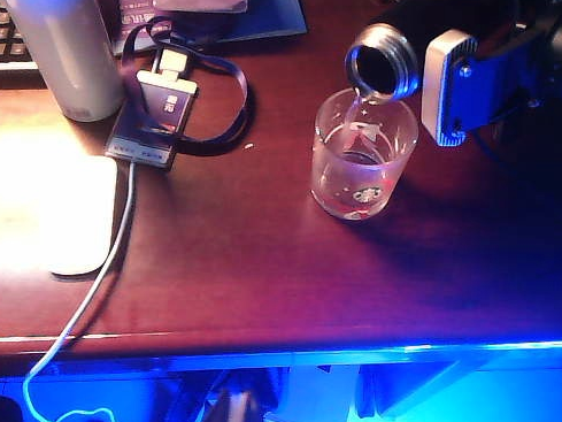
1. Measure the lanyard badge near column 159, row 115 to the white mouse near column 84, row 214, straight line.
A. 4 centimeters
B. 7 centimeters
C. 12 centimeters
C.
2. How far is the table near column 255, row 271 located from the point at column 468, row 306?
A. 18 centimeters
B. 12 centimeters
A.
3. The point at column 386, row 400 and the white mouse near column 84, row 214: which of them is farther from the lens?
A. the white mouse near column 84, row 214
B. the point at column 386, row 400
B.
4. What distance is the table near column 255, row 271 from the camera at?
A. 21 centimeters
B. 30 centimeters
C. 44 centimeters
C.
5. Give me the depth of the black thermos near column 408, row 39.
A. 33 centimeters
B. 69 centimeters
A.
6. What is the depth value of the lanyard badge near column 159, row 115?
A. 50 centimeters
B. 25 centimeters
A.
